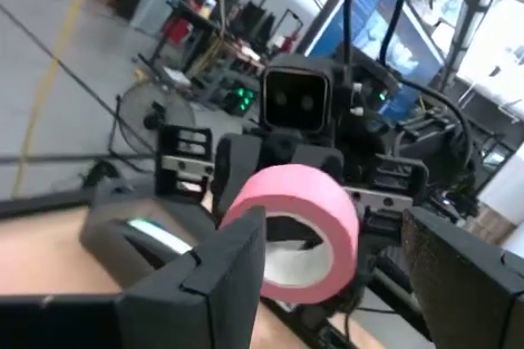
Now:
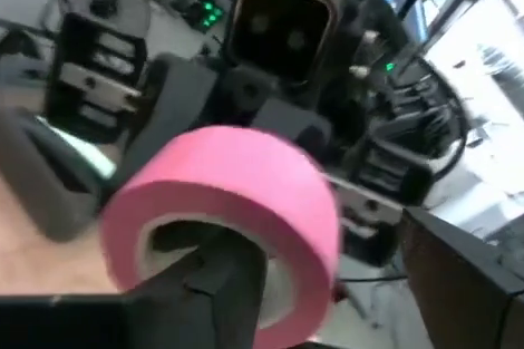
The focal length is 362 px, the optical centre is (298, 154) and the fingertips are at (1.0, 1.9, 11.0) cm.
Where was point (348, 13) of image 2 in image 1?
[337, 76]
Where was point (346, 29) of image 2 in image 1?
[339, 86]
